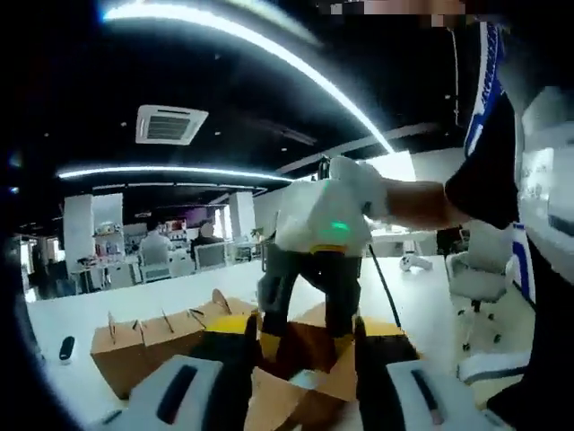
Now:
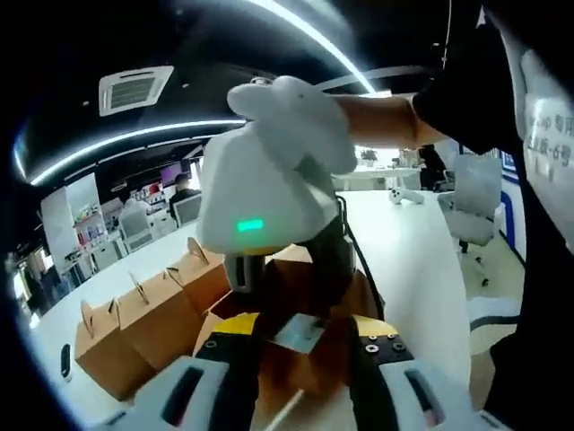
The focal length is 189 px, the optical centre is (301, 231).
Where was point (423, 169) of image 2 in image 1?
[440, 231]
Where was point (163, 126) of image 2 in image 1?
[193, 168]
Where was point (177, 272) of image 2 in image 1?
[201, 315]
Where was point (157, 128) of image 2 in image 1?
[187, 169]
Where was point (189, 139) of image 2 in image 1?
[217, 186]
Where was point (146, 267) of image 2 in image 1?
[167, 300]
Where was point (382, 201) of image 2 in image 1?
[393, 268]
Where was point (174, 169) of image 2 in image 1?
[199, 212]
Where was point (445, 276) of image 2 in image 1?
[437, 337]
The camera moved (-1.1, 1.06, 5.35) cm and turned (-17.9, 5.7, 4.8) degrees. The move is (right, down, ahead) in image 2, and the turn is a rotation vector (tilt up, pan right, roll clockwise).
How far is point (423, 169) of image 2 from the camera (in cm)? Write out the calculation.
Same point in image 1: (440, 231)
Lens distortion: too large to triangulate
Depth by eye ≈ 227.9 cm
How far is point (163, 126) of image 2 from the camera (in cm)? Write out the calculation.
Same point in image 1: (193, 168)
Lens distortion: too large to triangulate
Depth by eye ≈ 255.6 cm
